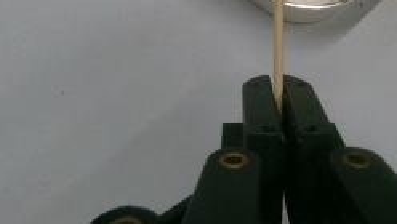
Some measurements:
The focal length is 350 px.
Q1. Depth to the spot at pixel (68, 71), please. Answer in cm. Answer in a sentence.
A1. The range from the camera to the spot at pixel (68, 71) is 15.3cm.

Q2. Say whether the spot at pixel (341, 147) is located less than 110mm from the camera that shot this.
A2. yes

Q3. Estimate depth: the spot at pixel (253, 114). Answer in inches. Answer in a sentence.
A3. Seen from the camera, the spot at pixel (253, 114) lies at a depth of 3.3in.

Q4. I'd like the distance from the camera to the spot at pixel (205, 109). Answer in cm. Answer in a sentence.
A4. Seen from the camera, the spot at pixel (205, 109) lies at a depth of 14.2cm.

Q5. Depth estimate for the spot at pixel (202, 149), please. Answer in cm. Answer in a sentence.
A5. In this image, the depth of the spot at pixel (202, 149) is roughly 13.5cm.

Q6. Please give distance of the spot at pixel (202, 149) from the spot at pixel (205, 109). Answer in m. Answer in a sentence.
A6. The spot at pixel (202, 149) and the spot at pixel (205, 109) sit about 0.017m from each other.

